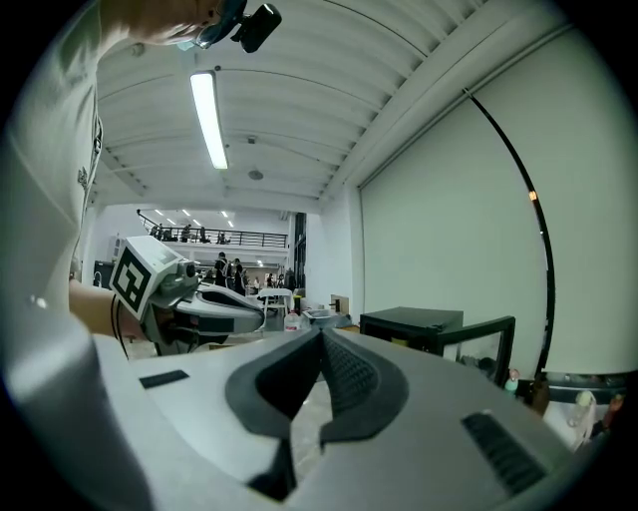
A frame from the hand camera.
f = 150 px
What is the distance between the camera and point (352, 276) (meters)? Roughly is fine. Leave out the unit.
1.93

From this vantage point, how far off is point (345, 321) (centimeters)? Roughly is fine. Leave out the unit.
177

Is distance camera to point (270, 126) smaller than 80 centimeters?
no

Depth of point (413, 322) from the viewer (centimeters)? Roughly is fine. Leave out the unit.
51

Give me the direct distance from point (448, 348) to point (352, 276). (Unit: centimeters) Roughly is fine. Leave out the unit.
159

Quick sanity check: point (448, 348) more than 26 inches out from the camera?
no

